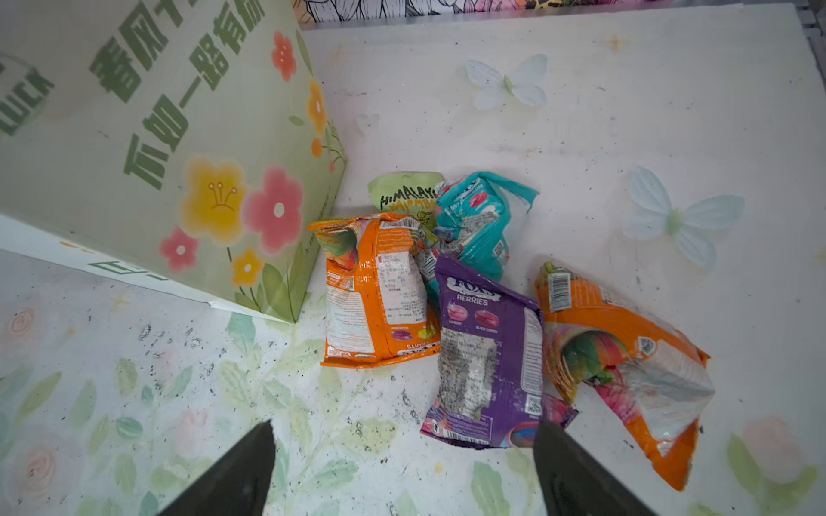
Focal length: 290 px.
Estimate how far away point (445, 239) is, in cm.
28.4
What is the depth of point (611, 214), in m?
0.306
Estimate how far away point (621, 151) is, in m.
0.326
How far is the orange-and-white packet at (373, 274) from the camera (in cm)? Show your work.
Real size ~ 13.4 cm
Opposite edges: (368, 215), (382, 365)
Size in pixels = sqrt((382 - 368)**2 + (365 - 215)**2) = 151 px
Depth = focal length * real size / size in pixels = 290 * 13.4 / 151 = 25.7 cm
